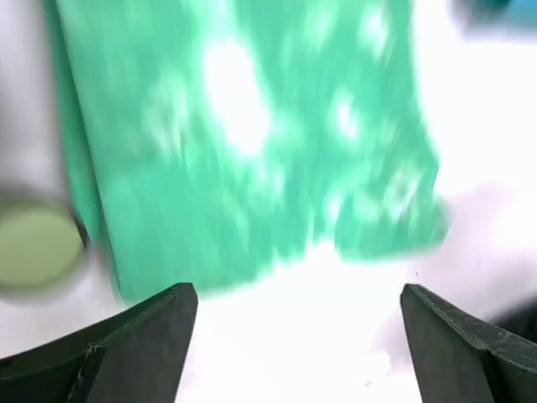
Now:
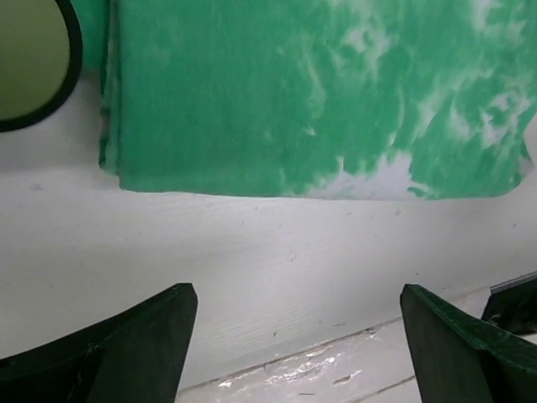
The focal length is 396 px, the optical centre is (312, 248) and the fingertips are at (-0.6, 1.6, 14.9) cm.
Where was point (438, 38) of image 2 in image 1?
[324, 153]
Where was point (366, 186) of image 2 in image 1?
[303, 261]
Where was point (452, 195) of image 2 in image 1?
[385, 252]
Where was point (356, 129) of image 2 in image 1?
[280, 228]
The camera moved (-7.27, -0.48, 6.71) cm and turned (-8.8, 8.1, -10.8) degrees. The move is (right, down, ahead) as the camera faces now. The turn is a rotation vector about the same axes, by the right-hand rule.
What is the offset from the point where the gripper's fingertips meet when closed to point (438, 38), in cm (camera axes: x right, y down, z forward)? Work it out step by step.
In image 1: (324, 153)
Lens distortion: small
Corrected for the turn = (324, 153) rotated by (8.8, -8.1, 10.8) degrees = (292, 84)
Parallax in x = 292 - 438 = -146 px
Pixels from centre = 292 - 312 = -20 px
Depth = (focal length * move right - pixels from centre * move ahead) / parallax = (396 * (-7.27) - (-20) * 6.71) / (-146) = (-2878.92 - (-134.2)) / (-146) = -2744.72 / (-146) = 18.8 cm
Right of the camera = (x - centre x) * depth / focal length = (438 - 312) * 18.8 / 396 = 6.0 cm
Down from the camera = (y - centre y) * depth / focal length = (38 - 248) * 18.8 / 396 = -10.0 cm
From the fingertips = (right, down, depth) - fingertips = (6.0, -10.0, 18.8) - (-0.6, 1.6, 14.9) = (6.6, -11.6, 3.9) cm
Between the fingers? no
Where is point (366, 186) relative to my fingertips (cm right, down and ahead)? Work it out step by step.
In image 1: (303, 261)
Lens distortion: small
Corrected for the turn = (303, 261) rotated by (8.8, -8.1, 10.8) degrees = (250, 193)
Parallax in x = 250 - 366 = -116 px
Pixels from centre = 250 - 312 = -62 px
Depth = (focal length * move right - pixels from centre * move ahead) / parallax = (396 * (-7.27) - (-62) * 6.71) / (-116) = (-2878.92 - (-416.02)) / (-116) = -2462.9 / (-116) = 21.2 cm
Right of the camera = (x - centre x) * depth / focal length = (366 - 312) * 21.2 / 396 = 2.9 cm
Down from the camera = (y - centre y) * depth / focal length = (186 - 248) * 21.2 / 396 = -3.3 cm
From the fingertips = (right, down, depth) - fingertips = (2.9, -3.3, 21.2) - (-0.6, 1.6, 14.9) = (3.5, -4.9, 6.3) cm
Between the fingers? no
